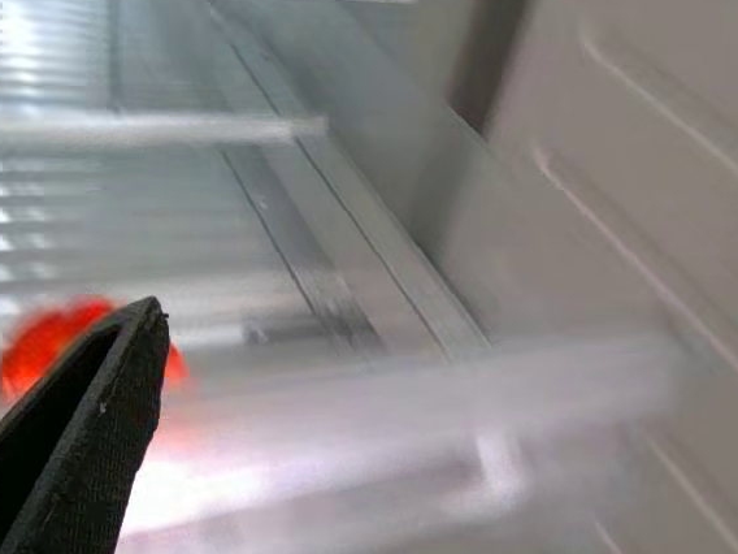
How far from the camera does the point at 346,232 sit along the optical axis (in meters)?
0.504

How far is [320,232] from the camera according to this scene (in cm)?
51.5

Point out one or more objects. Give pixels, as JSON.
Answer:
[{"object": "orange fruit", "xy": [29, 354]}]

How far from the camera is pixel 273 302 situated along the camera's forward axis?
20.08 inches

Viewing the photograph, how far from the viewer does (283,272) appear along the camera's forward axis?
0.516 m
